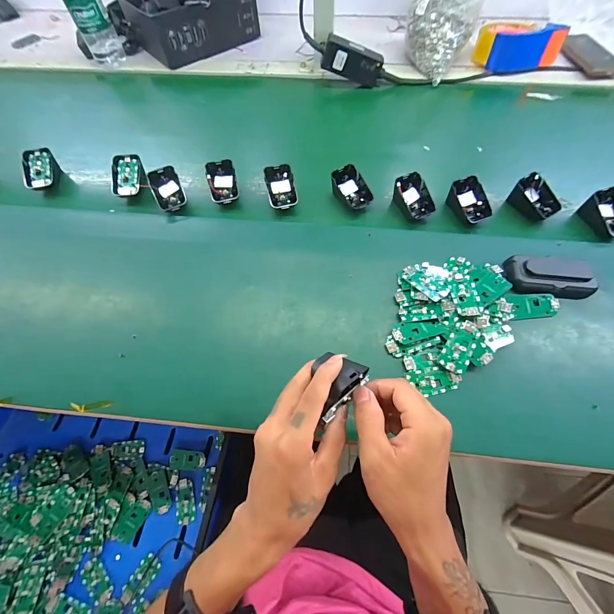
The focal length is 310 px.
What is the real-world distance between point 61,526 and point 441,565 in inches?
23.12

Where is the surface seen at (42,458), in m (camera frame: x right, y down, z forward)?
(-0.467, 0.268, 0.554)

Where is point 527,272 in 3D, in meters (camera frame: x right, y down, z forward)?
(0.284, -0.045, 0.405)

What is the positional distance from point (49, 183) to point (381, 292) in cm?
56.2

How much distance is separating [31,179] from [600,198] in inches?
34.44

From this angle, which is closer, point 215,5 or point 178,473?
point 178,473

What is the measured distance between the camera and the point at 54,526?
0.505m

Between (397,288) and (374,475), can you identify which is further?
(397,288)

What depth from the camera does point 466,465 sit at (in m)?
0.954

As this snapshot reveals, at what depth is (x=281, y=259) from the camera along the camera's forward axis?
0.439m

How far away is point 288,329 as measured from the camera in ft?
1.336

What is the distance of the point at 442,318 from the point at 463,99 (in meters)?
0.578

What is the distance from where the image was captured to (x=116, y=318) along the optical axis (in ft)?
1.366

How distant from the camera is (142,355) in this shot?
15.68 inches

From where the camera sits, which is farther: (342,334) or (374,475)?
(342,334)

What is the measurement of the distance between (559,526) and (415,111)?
1052 millimetres

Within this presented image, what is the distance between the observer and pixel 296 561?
41.1 cm

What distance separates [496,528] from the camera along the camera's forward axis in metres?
0.895

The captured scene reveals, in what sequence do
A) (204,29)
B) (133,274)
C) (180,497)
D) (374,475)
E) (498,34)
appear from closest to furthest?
(374,475) < (133,274) < (180,497) < (498,34) < (204,29)

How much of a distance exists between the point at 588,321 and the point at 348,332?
309 millimetres

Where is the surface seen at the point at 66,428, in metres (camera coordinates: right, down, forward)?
(-0.442, 0.224, 0.577)

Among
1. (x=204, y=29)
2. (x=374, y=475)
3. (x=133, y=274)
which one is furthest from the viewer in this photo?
(x=204, y=29)

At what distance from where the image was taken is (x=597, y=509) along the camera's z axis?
0.982 m
